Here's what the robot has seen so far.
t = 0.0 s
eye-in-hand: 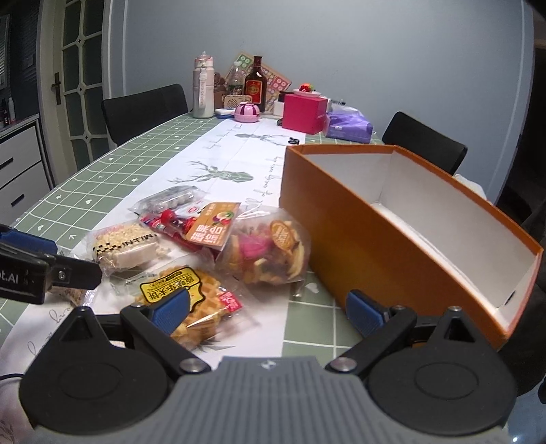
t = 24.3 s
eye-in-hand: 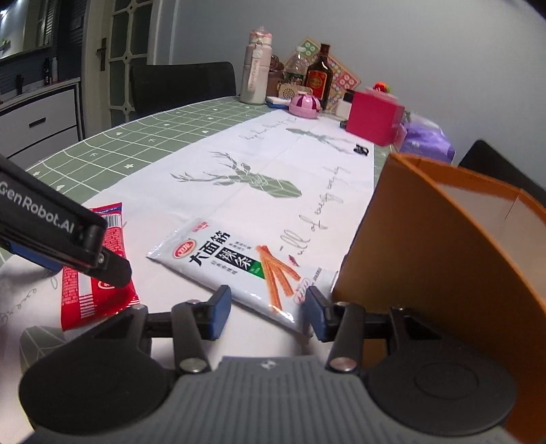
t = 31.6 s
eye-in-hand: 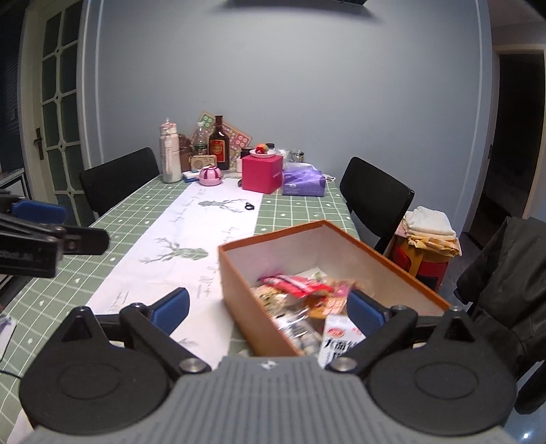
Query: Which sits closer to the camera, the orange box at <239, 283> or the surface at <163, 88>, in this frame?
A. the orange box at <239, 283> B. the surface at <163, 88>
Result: A.
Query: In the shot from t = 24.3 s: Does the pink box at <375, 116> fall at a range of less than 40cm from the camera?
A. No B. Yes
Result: A.
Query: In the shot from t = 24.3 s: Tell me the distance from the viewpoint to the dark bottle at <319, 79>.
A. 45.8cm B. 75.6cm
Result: B.
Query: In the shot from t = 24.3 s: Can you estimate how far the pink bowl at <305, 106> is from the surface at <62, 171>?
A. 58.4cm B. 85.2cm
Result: A.
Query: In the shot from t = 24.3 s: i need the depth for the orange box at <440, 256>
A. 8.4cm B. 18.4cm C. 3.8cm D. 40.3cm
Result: A.
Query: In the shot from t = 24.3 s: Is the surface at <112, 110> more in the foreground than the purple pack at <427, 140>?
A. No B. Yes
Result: A.
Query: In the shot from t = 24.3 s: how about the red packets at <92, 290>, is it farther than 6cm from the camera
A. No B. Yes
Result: B.
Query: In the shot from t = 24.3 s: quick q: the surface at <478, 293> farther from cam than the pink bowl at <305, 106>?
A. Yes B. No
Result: B.
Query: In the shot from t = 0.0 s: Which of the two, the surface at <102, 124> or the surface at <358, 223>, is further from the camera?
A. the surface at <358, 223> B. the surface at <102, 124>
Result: B.
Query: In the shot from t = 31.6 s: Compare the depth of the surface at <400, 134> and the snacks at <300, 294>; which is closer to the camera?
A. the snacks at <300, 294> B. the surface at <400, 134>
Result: A.
